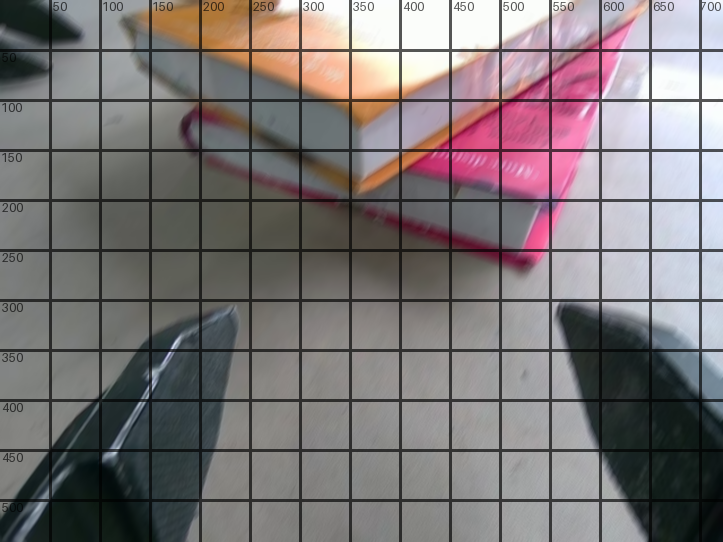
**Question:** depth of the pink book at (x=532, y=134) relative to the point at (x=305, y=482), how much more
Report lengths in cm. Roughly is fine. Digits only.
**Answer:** 5

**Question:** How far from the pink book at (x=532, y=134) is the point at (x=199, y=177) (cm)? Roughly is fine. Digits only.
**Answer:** 15

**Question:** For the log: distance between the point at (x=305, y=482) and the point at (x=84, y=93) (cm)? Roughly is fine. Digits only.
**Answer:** 28

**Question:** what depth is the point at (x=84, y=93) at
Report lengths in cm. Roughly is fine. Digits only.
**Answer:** 28

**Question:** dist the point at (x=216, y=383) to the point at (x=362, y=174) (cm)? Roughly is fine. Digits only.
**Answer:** 8

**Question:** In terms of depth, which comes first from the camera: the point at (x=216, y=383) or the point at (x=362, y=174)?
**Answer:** point at (x=216, y=383)

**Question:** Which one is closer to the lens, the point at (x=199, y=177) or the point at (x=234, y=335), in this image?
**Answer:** point at (x=234, y=335)

